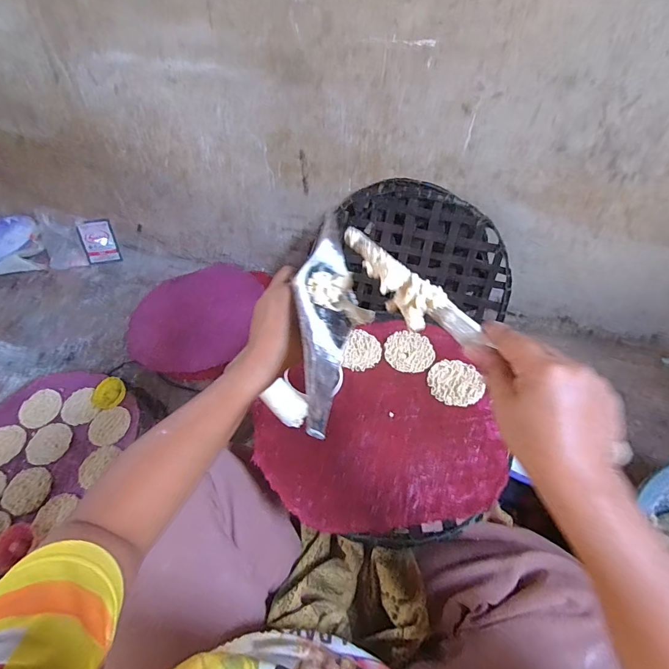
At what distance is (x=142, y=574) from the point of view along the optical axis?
44.1 cm

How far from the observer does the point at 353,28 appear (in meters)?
0.584

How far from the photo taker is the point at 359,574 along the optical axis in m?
0.511

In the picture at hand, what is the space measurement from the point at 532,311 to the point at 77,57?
43.95 inches

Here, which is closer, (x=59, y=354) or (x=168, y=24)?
(x=168, y=24)

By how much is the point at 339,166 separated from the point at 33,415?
783mm

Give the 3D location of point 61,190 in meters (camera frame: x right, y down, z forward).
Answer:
(-0.789, -0.418, 1.032)

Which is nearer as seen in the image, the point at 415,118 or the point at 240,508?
the point at 240,508

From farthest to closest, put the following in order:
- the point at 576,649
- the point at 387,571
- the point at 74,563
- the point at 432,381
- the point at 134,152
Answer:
1. the point at 134,152
2. the point at 432,381
3. the point at 387,571
4. the point at 576,649
5. the point at 74,563

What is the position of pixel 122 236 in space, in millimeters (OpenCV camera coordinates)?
(-623, -289, 1067)

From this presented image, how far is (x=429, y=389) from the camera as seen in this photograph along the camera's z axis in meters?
0.589

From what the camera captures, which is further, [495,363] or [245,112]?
[245,112]

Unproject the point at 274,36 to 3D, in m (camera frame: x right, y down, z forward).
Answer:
(-0.102, -0.506, 0.614)

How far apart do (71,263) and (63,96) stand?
47.1 centimetres

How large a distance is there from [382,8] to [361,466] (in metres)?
0.665

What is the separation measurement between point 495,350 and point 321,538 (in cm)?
37.8

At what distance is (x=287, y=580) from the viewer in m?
0.494

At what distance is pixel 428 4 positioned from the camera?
0.540 meters

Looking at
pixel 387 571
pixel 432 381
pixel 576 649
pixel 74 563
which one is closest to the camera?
pixel 74 563

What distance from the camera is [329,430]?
0.544 metres

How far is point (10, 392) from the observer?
0.811 metres

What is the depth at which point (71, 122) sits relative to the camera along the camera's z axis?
86.1 centimetres

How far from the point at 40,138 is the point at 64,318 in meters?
0.475
